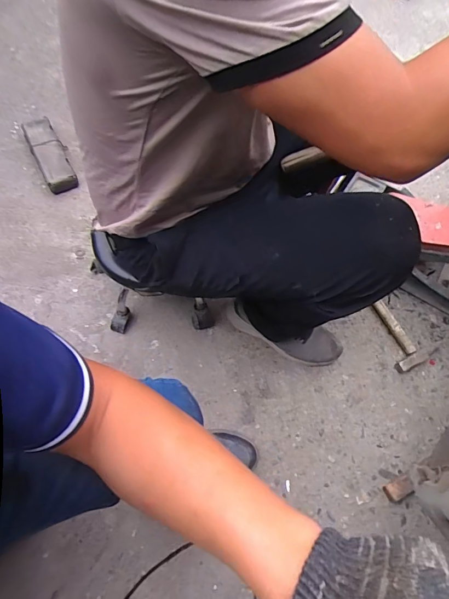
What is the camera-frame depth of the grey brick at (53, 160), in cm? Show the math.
Edges: (33, 120), (68, 191)
True size across the view ≈ 21.0 cm
Size in the image = sqrt((68 - 33)^2 + (191 - 120)^2) = 79 px
Focal length ≈ 380 px
Depth = focal length * true size / size in the image = 380 * 21.0 / 79 = 101.0 cm
